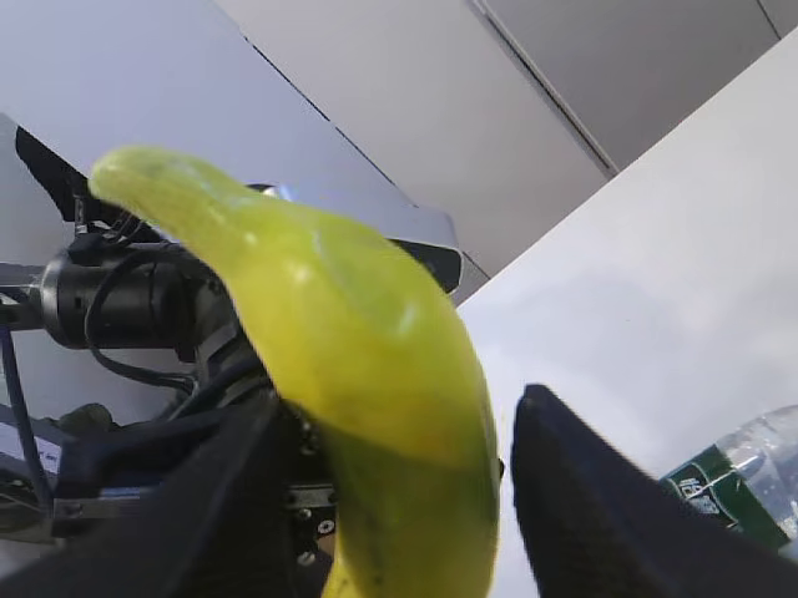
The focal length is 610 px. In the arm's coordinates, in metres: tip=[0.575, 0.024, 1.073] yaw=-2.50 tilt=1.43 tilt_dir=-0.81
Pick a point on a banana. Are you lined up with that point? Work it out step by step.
Banana: pixel (363, 373)
Where the gripper would land if it went straight down: (395, 403)
Offset right in the picture: about 0.006 m (measured in the arm's xy plane; from this camera angle, the point appears left of the landing spot)
Offset up in the picture: about -0.008 m (measured in the arm's xy plane; from this camera angle, the point appears above the landing spot)
Picture right, in the arm's axes = (cos(yaw), sin(yaw)) = (cos(-2.50), sin(-2.50)) = (-0.801, -0.598)
Picture up, in the arm's axes = (-sin(yaw), cos(yaw)) = (0.598, -0.801)
Move = offset right * picture right + offset up * picture up = 0.006 * (-0.801, -0.598) + (-0.008) * (0.598, -0.801) = (-0.010, 0.003) m
Target = tip + move = (0.575, 0.024) + (-0.010, 0.003) = (0.565, 0.027) m
Length of the move = sqrt((-0.010)^2 + 0.003^2) = 0.010 m
Lined up (within 0.02 m)? 0.010 < 0.02, so yes
